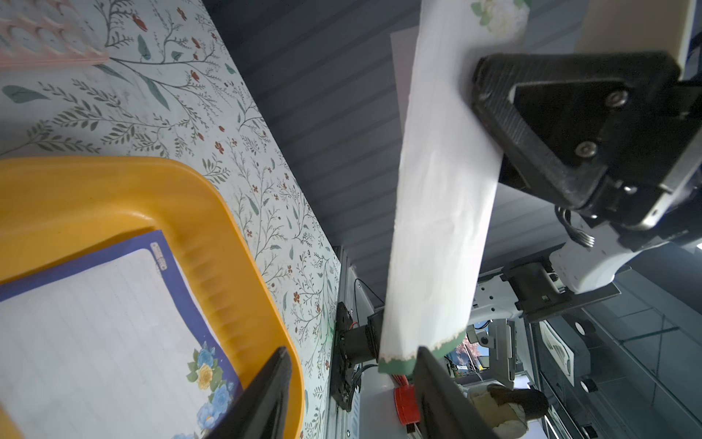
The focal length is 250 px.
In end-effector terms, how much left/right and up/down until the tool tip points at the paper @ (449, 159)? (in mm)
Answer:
44 millimetres to the right and 61 millimetres up
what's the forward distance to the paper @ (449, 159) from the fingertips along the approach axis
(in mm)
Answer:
47 millimetres
